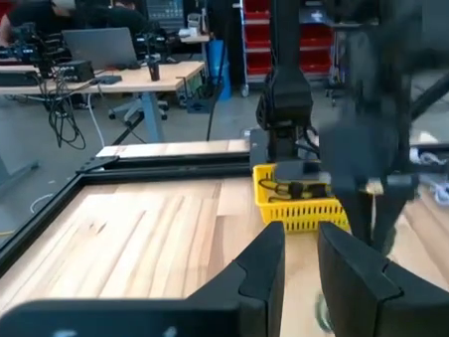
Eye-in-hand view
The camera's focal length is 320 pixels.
Counting only the direction the gripper points, the basket at (x=301, y=214) is ahead of the jaw tips by 284 millimeters.
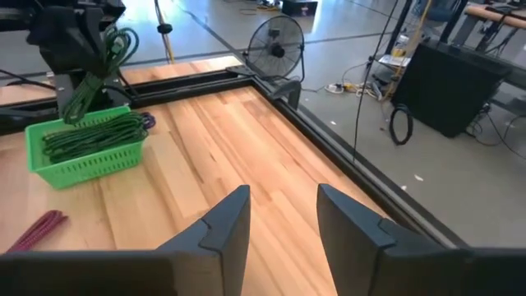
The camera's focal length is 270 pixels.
Counting only the direction the gripper points, the red strap is ahead of the jaw tips by 203 millimeters.
